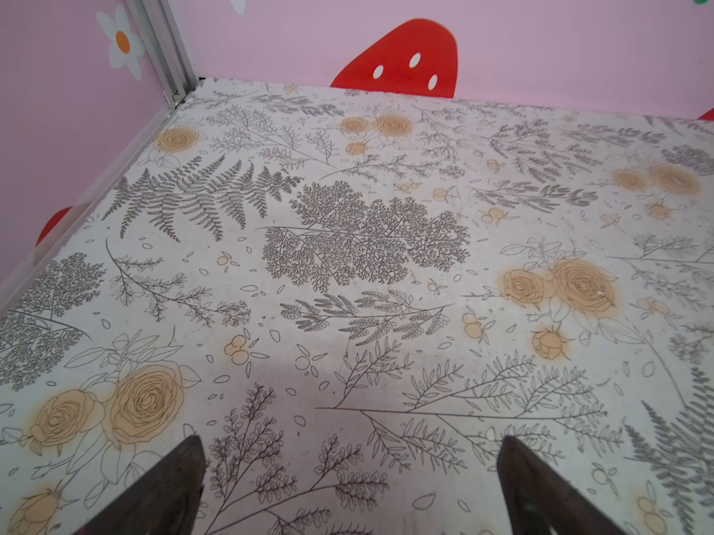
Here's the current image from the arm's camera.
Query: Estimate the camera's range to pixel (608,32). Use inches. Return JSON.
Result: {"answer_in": 12.1}
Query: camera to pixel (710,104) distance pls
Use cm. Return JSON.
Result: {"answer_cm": 33.7}
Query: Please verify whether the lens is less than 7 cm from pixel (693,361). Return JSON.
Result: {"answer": false}
